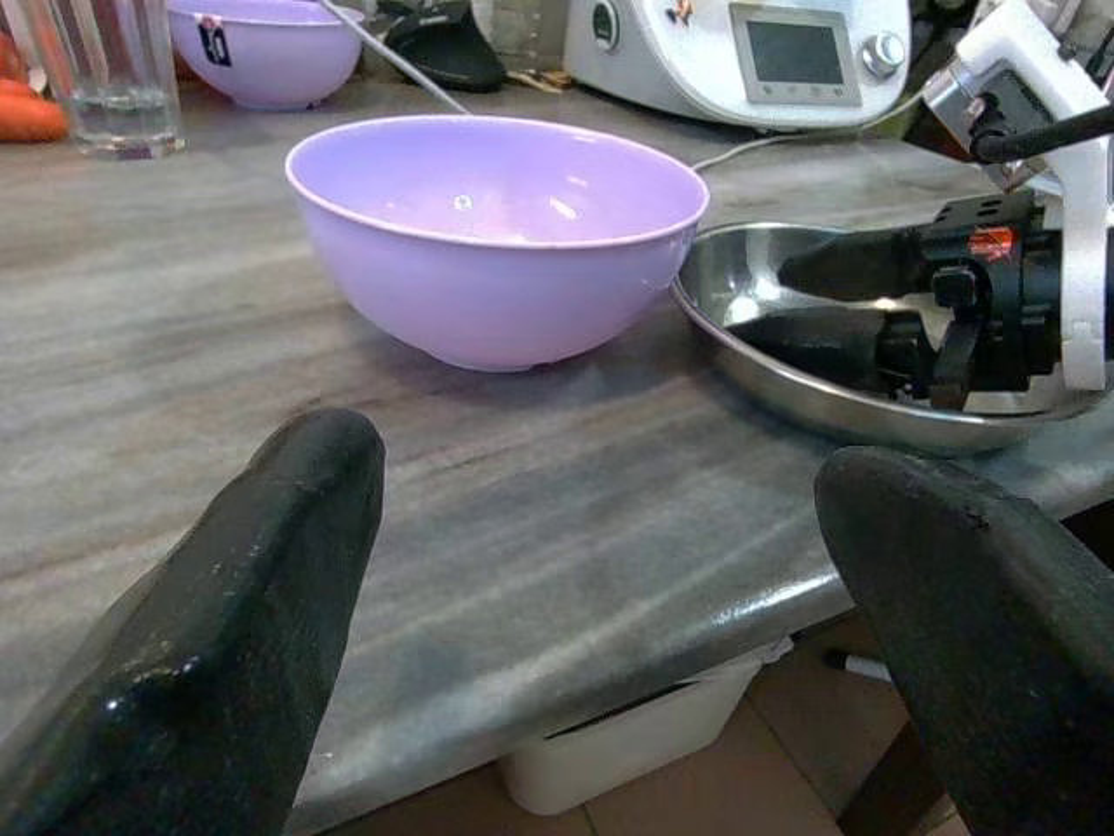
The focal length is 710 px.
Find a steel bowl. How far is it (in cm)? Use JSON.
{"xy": [724, 286], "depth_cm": 30.8}
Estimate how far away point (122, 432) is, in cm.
20.7
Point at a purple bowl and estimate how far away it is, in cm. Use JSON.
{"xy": [509, 274], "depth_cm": 19.3}
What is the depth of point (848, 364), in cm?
24.6
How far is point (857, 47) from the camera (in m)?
0.612
